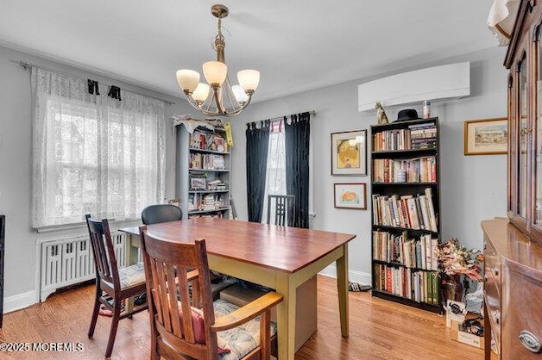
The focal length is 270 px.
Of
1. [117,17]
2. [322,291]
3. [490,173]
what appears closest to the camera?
[117,17]

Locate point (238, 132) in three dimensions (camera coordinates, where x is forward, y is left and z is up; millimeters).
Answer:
(4449, 537, 798)

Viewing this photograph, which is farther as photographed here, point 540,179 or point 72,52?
point 72,52

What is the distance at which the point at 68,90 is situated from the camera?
112 inches

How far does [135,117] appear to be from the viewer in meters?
3.40

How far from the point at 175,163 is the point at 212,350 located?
326cm

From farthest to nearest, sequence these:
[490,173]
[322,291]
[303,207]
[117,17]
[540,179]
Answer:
[303,207] > [322,291] > [490,173] > [117,17] > [540,179]

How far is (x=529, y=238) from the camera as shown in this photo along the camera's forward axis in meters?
1.10

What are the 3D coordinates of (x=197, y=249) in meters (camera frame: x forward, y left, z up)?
(1.03, 0.29, -0.27)

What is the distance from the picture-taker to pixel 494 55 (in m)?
2.49

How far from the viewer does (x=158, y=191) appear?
3.63 m

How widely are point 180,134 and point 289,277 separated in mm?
3148

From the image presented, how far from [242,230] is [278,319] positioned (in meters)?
1.03

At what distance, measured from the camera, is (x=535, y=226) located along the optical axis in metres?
1.04

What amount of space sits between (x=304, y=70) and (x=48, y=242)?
3.27m

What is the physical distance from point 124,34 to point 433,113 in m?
3.03

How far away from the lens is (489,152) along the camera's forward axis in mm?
2493

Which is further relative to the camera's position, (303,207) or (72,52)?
(303,207)

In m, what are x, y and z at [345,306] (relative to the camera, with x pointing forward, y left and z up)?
(2.06, -0.58, -0.97)

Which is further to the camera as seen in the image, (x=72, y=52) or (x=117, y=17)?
(x=72, y=52)

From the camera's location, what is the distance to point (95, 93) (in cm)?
304

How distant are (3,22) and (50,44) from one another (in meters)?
0.35

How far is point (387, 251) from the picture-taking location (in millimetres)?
2779
